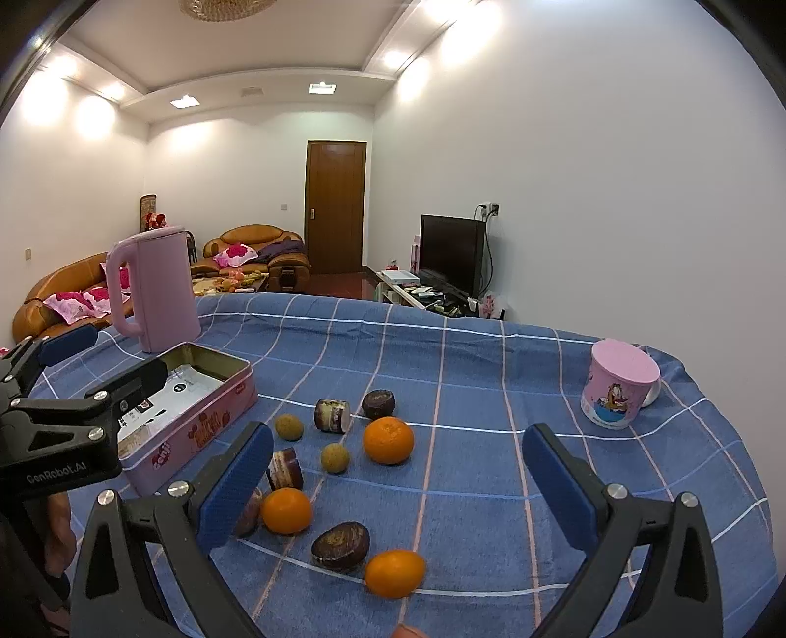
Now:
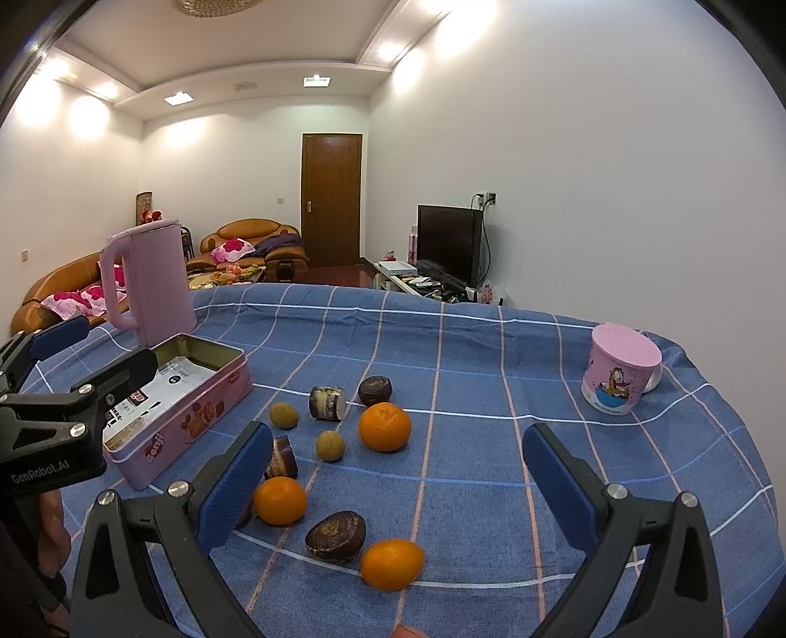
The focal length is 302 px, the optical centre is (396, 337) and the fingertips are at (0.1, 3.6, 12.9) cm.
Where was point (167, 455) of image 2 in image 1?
[174, 463]
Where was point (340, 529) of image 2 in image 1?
[345, 539]
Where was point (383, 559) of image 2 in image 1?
[386, 567]
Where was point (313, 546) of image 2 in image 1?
[319, 556]
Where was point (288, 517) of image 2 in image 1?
[294, 526]
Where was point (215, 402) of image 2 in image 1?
[221, 412]
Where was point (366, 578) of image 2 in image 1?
[369, 586]
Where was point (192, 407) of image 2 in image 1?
[199, 417]
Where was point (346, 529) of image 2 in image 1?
[351, 539]
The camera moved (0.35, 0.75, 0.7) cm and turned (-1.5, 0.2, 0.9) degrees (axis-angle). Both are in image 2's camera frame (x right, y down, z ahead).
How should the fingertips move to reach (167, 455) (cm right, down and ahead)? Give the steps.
In image 1: (174, 463)
Lens distortion: too large to triangulate
Estimated depth ≈ 20.5 cm
Right of the camera ≈ -21.4 cm
Down from the camera ≈ 10.9 cm
Offset = (right, down, depth) - fingertips = (-21.4, 10.9, 20.5) - (0.1, 3.6, 12.9) = (-21.5, 7.3, 7.6) cm
Between the fingers? no
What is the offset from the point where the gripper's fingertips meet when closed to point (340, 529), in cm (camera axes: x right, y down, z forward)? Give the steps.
In image 1: (345, 539)
Lens distortion: too large to triangulate
Estimated depth ≈ 15.9 cm
Right of the camera ≈ -3.5 cm
Down from the camera ≈ 12.0 cm
Offset = (right, down, depth) - fingertips = (-3.5, 12.0, 15.9) - (0.1, 3.6, 12.9) = (-3.6, 8.4, 3.0) cm
Between the fingers? no
